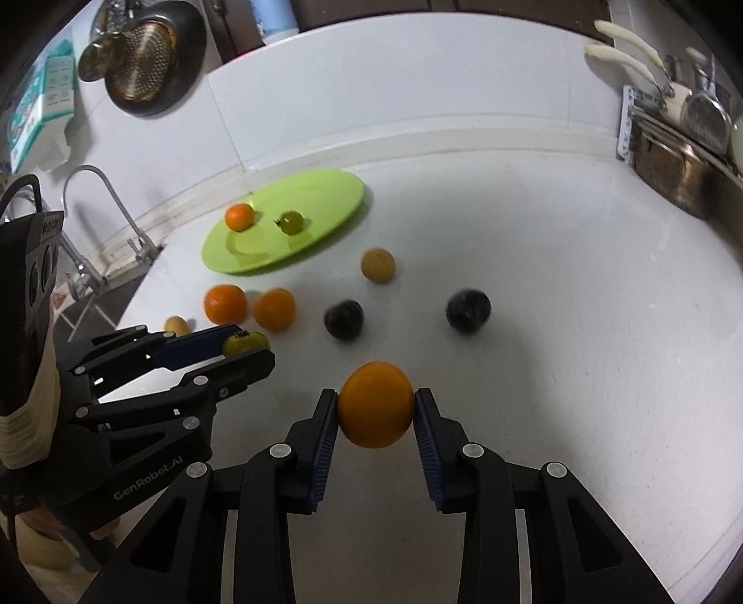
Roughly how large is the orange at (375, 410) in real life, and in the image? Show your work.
Real size ≈ 3.5 cm
Edge pixels: (375, 361), (375, 449)
Apparent size = 449 − 361 = 88 px
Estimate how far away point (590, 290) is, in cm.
18.1
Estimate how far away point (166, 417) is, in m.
0.08
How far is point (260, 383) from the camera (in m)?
0.19
